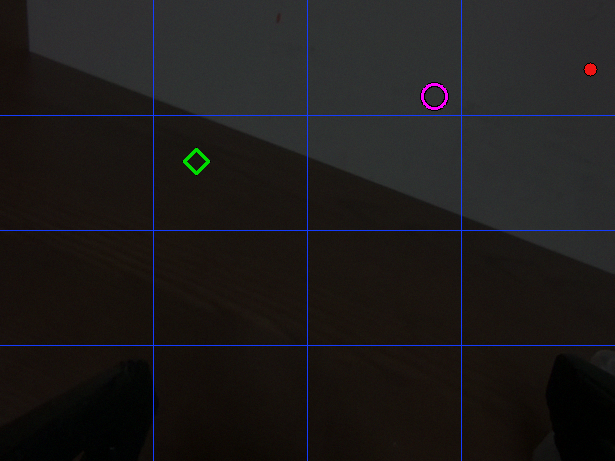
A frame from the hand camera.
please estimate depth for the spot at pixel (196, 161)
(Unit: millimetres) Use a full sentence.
The range from the camera to the spot at pixel (196, 161) is 519 millimeters.
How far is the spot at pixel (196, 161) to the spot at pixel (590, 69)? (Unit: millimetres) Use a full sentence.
The estimated distance from the spot at pixel (590, 69) to the spot at pixel (196, 161) is 498 millimeters.
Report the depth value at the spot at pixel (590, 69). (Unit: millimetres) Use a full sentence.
From the lens, the spot at pixel (590, 69) is about 485 millimeters away.
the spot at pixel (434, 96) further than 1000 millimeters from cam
No.
